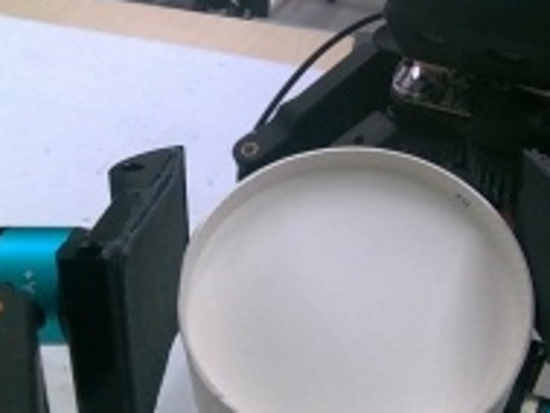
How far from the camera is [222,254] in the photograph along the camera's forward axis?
0.288 feet

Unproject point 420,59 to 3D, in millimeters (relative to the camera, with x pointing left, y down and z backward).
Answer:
(-38, -38, -161)

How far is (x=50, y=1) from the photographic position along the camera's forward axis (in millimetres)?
636

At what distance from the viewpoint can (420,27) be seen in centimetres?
14.5

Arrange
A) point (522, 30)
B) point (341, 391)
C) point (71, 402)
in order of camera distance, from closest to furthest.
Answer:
point (341, 391), point (522, 30), point (71, 402)

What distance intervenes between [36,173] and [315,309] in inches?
13.50

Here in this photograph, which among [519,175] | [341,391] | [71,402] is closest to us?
[341,391]

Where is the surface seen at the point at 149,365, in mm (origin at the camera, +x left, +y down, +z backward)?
(17, 22, -87)

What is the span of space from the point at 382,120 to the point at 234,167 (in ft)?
0.766

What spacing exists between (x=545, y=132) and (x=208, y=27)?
0.490m

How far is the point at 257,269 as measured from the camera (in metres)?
0.086

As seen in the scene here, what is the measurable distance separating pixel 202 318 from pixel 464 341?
3.4 centimetres

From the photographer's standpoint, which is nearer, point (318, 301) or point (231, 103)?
point (318, 301)

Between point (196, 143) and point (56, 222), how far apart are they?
0.355ft

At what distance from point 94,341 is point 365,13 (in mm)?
2333

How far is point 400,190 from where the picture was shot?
9.2 centimetres

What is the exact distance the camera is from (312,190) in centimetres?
9.3

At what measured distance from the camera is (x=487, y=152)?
0.541 feet

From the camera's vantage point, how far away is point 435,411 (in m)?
0.075

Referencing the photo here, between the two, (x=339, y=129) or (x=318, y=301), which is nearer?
(x=318, y=301)

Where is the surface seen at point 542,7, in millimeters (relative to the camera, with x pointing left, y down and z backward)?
(-57, -43, -132)

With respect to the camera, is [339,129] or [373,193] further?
[339,129]

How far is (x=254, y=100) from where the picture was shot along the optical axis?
0.470 metres
